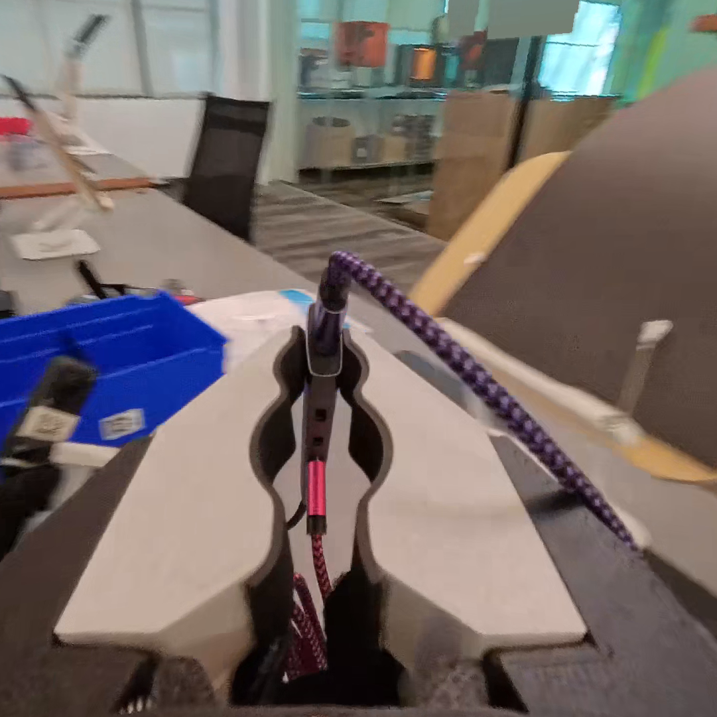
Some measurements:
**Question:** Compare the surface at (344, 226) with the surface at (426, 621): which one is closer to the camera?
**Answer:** the surface at (426, 621)

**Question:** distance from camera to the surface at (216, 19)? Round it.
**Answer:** 504 cm

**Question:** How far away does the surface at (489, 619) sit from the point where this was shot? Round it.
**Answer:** 6 cm

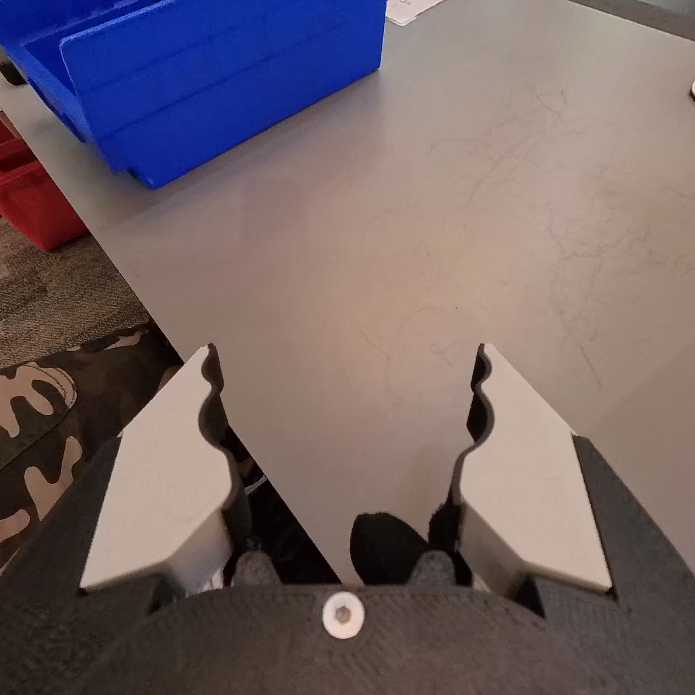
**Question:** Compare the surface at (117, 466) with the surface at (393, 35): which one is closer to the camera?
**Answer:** the surface at (117, 466)

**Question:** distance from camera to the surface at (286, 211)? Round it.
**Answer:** 29 cm

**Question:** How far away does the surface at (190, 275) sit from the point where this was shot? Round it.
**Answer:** 26 cm

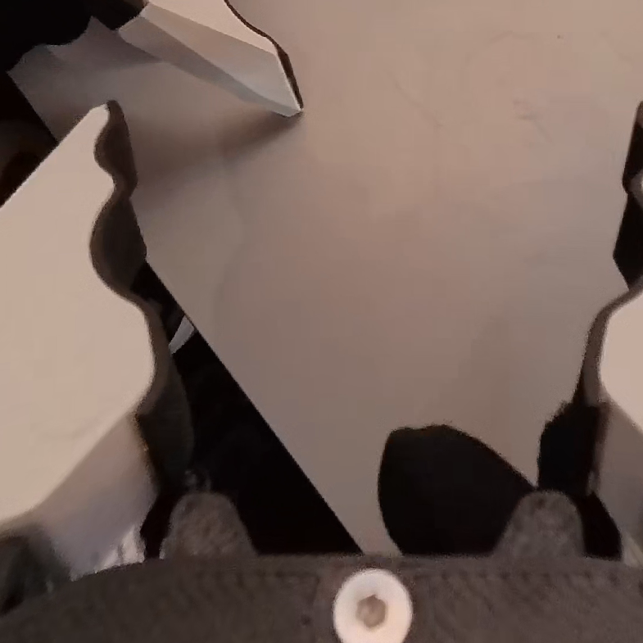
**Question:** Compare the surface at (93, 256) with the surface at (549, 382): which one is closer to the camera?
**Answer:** the surface at (93, 256)

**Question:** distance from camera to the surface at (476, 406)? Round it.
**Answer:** 19 cm

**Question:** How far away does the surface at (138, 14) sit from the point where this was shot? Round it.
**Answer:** 16 cm

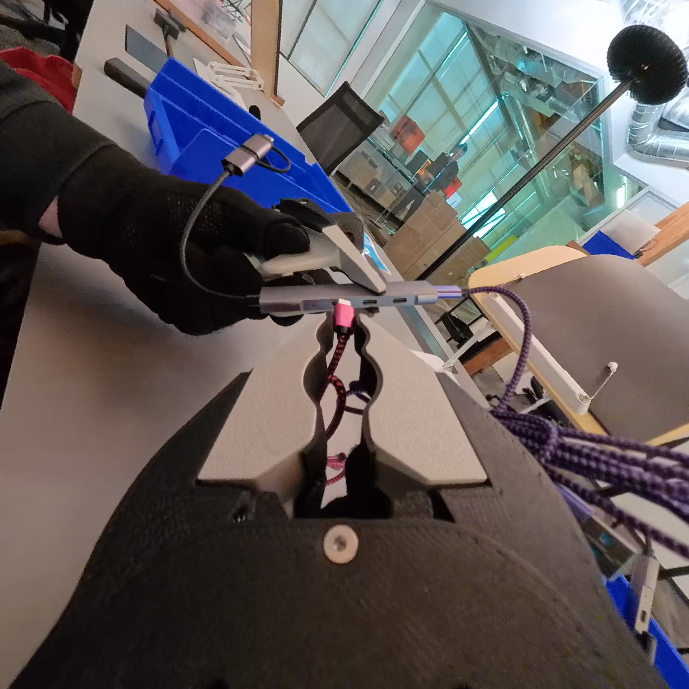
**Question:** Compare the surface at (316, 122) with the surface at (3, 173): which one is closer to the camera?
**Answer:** the surface at (3, 173)

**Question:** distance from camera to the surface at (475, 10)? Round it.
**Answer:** 331 cm

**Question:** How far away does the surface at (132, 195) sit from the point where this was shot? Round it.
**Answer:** 19 cm

